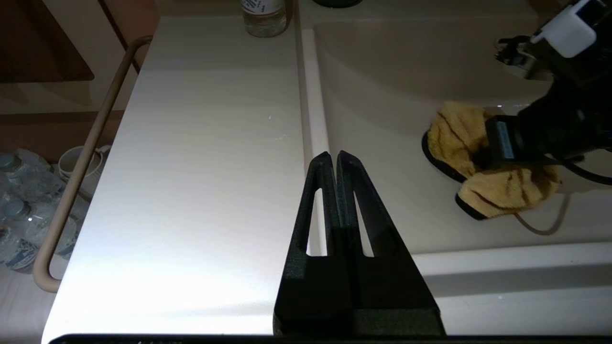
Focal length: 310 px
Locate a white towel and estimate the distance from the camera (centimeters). This image doesn't seem to have a white towel in it.
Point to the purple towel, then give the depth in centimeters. I don't see the purple towel anywhere in the frame.
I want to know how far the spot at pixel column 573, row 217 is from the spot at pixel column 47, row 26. ~92.3 cm
